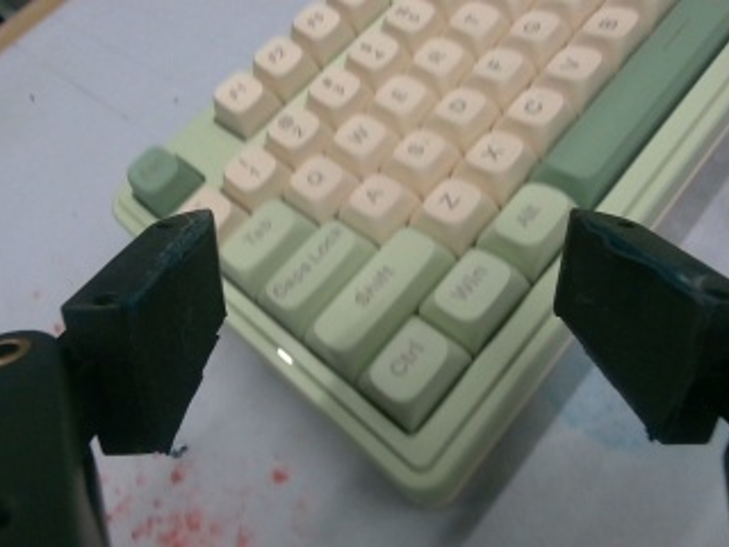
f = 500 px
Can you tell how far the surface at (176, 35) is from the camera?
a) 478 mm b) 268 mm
b
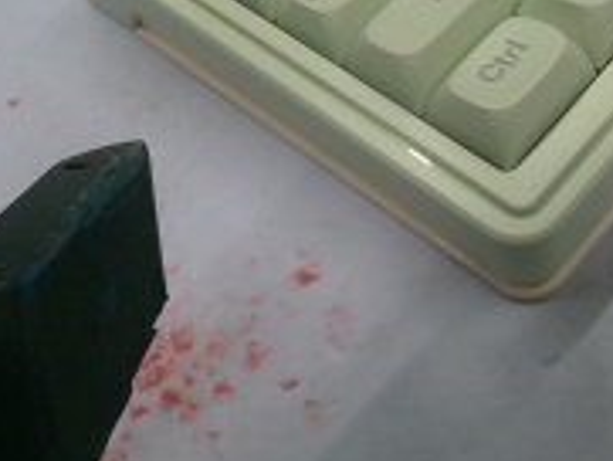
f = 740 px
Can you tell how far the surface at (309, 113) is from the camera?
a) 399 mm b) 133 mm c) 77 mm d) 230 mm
b
